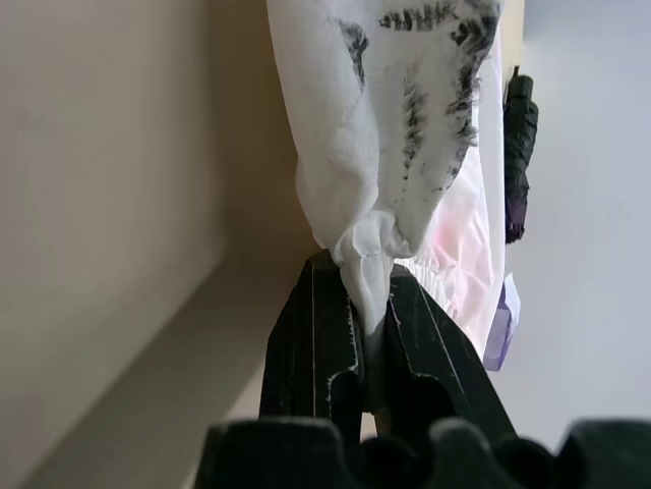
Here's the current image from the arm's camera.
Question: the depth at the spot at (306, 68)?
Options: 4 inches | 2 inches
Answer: 2 inches

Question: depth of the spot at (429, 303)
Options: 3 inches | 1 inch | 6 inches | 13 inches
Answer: 3 inches

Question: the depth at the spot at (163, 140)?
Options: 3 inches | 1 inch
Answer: 3 inches

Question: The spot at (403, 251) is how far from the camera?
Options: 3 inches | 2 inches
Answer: 3 inches

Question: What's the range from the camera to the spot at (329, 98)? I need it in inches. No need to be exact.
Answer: 2 inches

